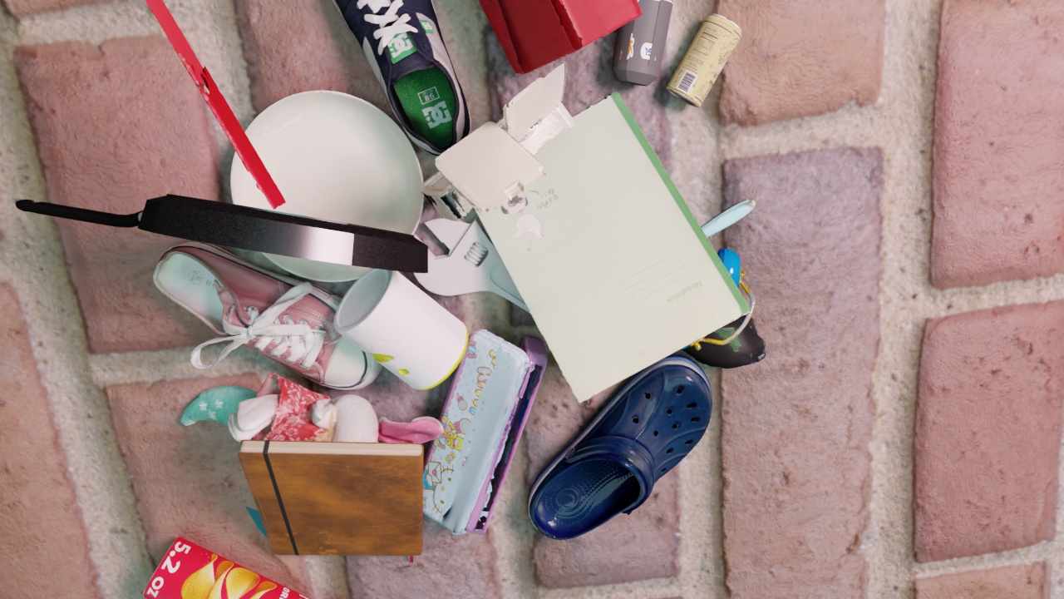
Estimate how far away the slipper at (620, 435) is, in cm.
81.0
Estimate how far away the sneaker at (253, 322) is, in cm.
74.7
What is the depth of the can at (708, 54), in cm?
73.3
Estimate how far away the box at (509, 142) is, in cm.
65.4
